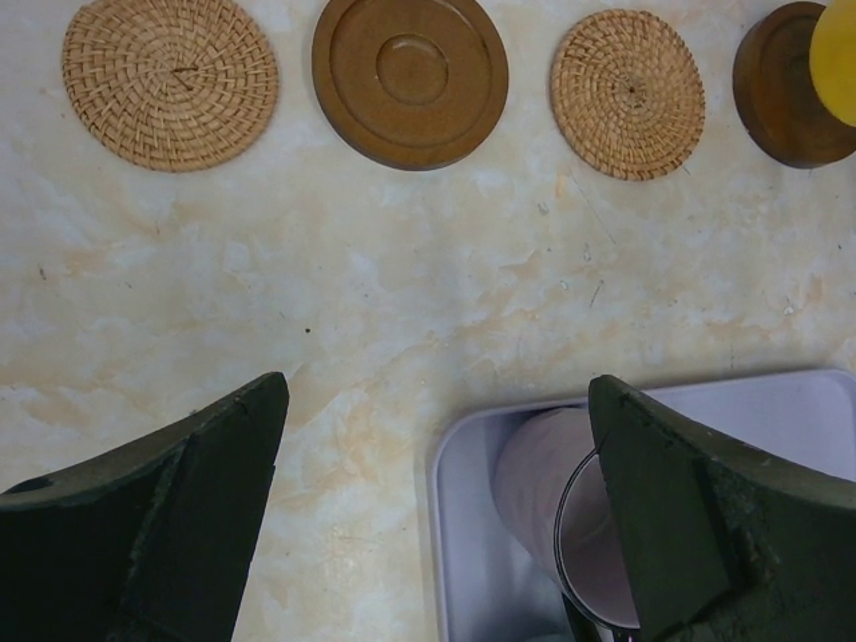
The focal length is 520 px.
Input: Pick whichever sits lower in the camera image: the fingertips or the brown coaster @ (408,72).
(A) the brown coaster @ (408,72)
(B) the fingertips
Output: (B) the fingertips
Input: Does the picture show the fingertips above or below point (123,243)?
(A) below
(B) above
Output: (A) below
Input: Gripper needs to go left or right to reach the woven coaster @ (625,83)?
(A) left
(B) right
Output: (B) right
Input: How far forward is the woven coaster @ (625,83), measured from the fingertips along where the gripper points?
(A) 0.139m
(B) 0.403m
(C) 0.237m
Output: (C) 0.237m
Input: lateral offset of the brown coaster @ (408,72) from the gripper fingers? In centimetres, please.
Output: Left: 1.7cm.
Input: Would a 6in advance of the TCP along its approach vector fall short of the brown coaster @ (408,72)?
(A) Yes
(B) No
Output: (A) Yes
